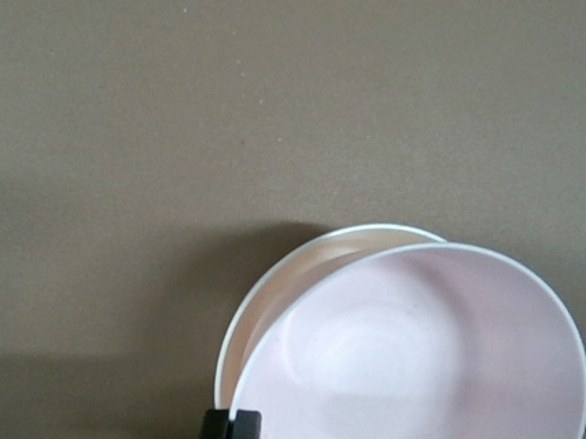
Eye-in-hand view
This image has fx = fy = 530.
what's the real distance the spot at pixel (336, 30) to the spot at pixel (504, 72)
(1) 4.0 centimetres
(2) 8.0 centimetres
(2) 8.0 centimetres
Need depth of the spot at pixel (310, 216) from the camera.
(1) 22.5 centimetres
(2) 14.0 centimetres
(1) 22.5 centimetres
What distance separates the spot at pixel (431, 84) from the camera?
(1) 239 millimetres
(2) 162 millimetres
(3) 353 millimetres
(1) 239 millimetres
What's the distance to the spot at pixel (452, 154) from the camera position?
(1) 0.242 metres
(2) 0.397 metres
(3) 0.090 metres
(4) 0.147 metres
(1) 0.242 metres
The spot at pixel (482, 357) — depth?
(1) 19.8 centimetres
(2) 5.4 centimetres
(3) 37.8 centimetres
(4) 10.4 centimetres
(1) 19.8 centimetres
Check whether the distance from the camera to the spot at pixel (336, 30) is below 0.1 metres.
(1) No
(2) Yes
(1) No
